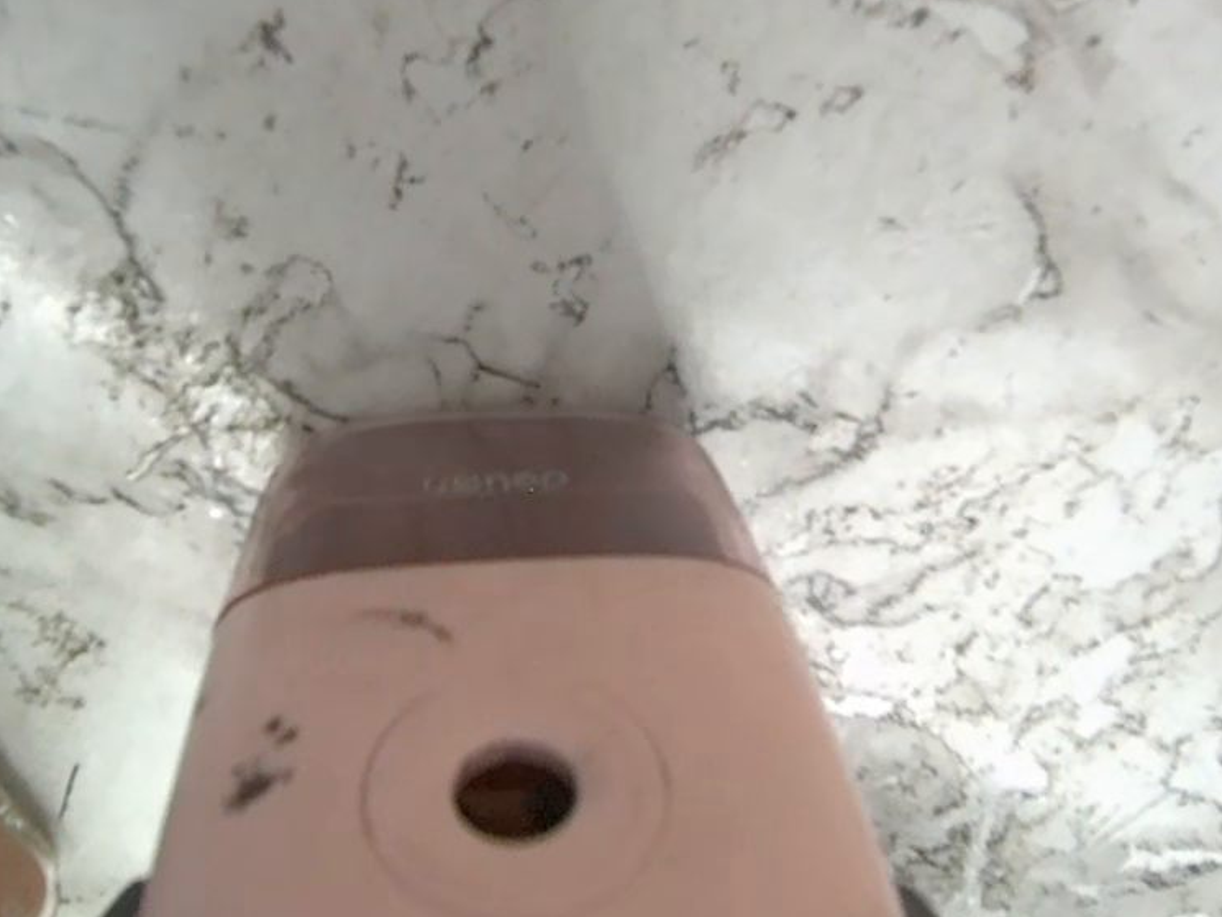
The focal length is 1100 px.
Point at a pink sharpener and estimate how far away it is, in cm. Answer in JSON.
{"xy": [496, 656], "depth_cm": 8.3}
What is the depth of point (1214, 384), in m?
0.141
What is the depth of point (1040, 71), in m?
0.123
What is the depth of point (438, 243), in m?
0.127
